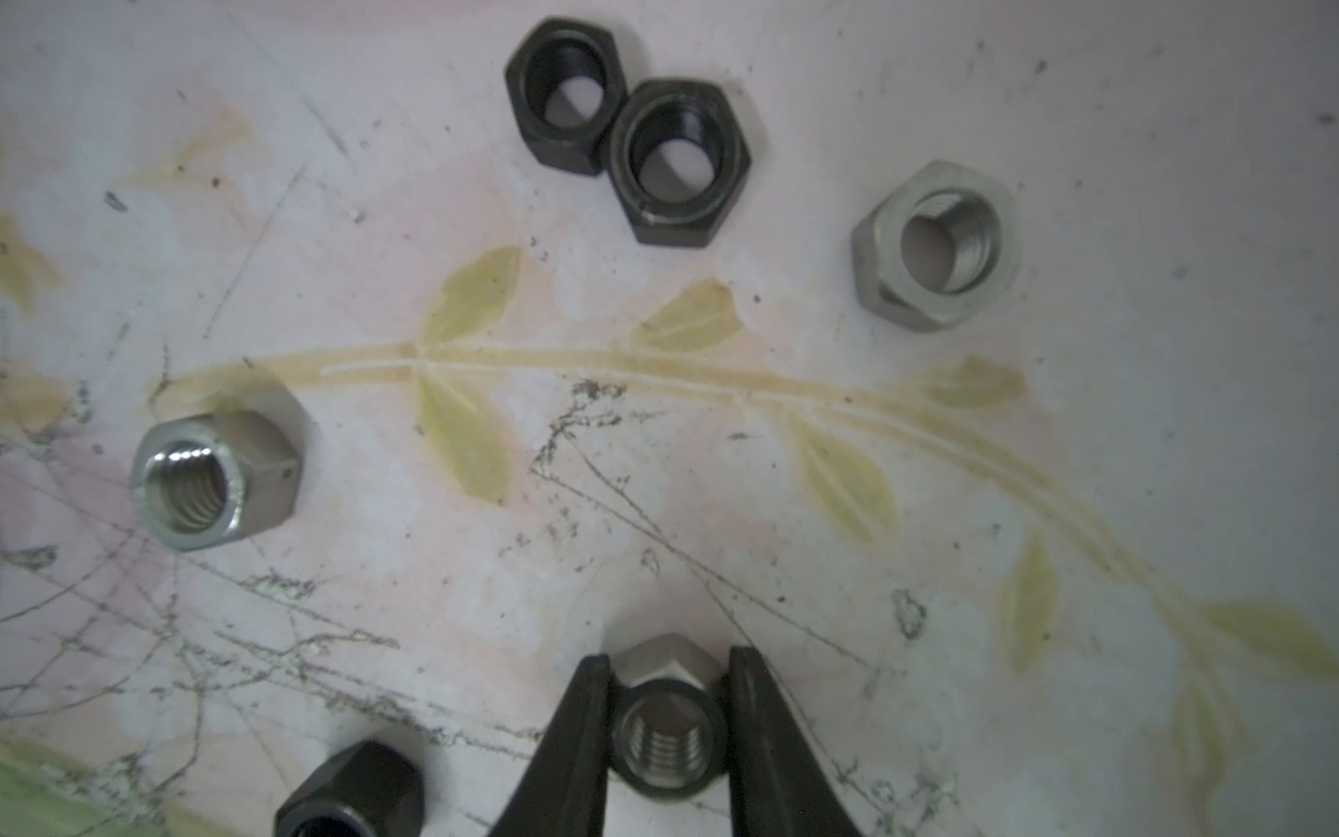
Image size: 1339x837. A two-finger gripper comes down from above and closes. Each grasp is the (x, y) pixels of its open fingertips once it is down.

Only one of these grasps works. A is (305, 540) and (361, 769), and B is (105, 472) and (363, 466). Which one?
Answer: B

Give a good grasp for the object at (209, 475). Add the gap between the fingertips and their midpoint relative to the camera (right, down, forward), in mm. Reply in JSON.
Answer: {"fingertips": [[211, 357], [256, 592]], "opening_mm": 47, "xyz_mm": [-90, 12, 98]}

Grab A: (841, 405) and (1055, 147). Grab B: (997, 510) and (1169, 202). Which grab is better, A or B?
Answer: A

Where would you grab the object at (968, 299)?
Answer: [[863, 135], [980, 377]]

